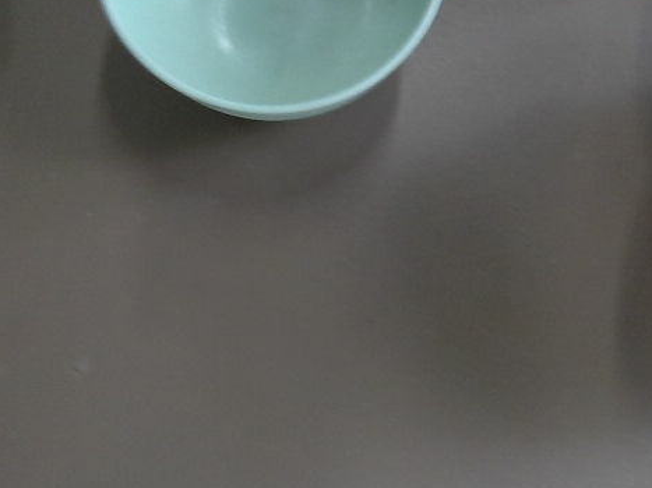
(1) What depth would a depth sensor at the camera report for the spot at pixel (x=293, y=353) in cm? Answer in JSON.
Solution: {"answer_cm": 28.3}
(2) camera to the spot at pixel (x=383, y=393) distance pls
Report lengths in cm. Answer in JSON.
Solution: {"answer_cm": 28.1}
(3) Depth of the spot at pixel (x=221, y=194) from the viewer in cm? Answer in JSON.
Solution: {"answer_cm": 29.2}
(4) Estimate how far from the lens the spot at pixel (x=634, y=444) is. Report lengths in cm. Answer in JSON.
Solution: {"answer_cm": 27.9}
